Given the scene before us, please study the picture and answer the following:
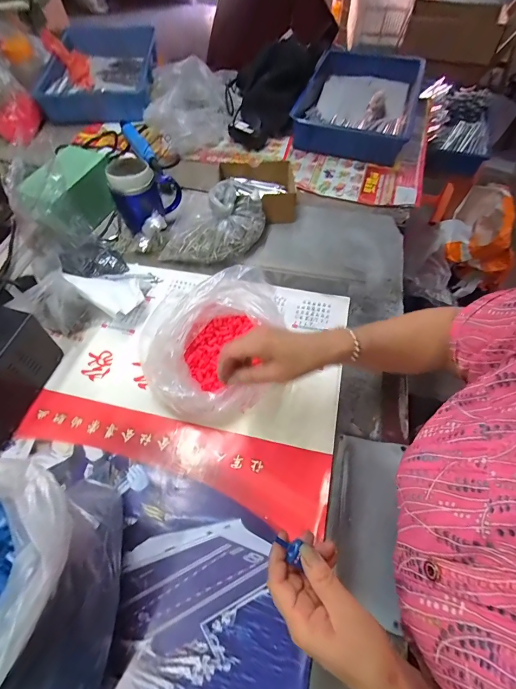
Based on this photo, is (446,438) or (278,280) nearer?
(446,438)

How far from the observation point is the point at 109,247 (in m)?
0.618

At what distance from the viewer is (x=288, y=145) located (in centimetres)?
81.2

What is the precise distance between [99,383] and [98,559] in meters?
0.261

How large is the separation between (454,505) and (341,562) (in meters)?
0.174

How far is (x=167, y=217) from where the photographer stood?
0.669 meters

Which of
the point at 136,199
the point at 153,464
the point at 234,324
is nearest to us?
the point at 153,464

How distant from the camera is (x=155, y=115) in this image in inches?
30.62

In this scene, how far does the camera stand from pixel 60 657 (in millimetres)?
263

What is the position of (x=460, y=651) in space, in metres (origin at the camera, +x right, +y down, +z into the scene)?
(0.151, 0.228, 0.235)

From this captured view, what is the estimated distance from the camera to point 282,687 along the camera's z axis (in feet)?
1.062

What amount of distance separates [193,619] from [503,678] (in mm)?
291

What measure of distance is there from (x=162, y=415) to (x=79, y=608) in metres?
0.233

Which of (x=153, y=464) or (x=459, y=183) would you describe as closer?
(x=153, y=464)

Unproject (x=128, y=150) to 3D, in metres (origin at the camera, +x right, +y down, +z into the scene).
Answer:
(-0.330, -0.492, 0.800)

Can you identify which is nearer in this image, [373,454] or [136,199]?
[373,454]

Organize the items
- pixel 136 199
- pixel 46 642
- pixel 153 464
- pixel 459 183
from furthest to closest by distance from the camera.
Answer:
pixel 459 183, pixel 136 199, pixel 153 464, pixel 46 642

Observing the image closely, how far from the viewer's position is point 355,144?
0.748 m

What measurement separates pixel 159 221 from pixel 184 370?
30.9 centimetres

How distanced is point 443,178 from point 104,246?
1108mm

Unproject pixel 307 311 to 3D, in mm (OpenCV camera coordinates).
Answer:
(88, -58, 556)

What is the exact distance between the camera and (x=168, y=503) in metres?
0.413

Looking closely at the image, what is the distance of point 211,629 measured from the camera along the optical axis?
1.148 ft
